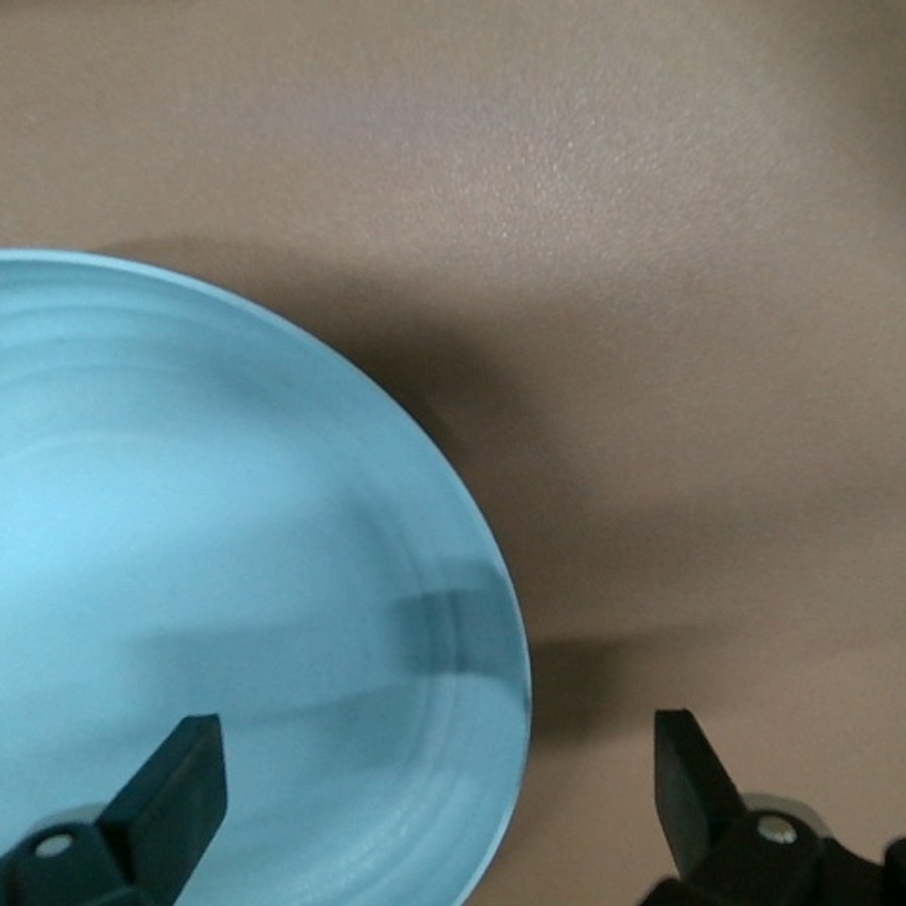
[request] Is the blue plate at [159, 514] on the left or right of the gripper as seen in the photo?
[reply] Left.
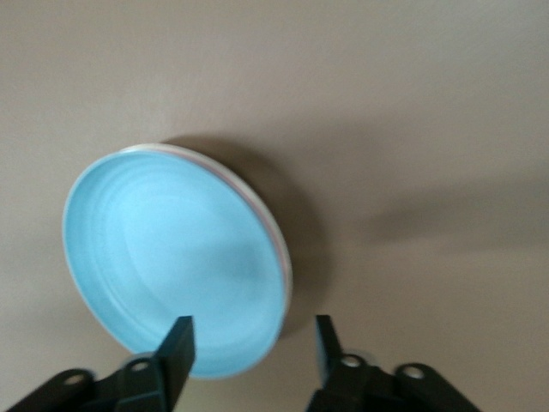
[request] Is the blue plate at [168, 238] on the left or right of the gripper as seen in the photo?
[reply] Left.
